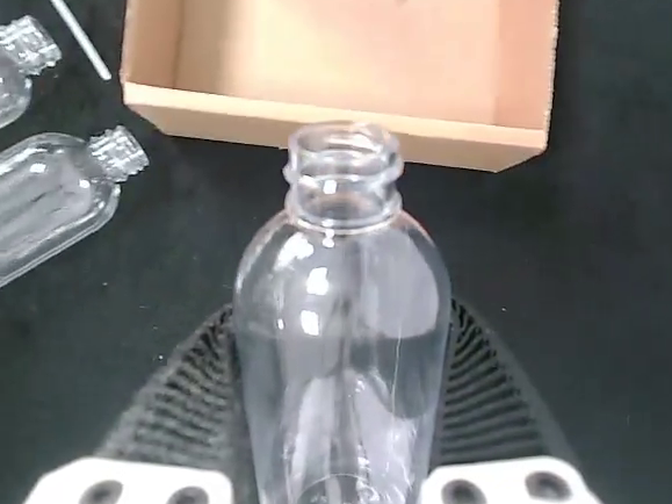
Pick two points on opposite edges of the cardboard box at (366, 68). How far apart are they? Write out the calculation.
Real size ~ 15.5 cm
Edges: (122, 68), (553, 68)
Apparent size = 553 - 122 = 431 px
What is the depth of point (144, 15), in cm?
19.3
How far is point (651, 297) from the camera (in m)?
0.255
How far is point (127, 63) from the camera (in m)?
0.183
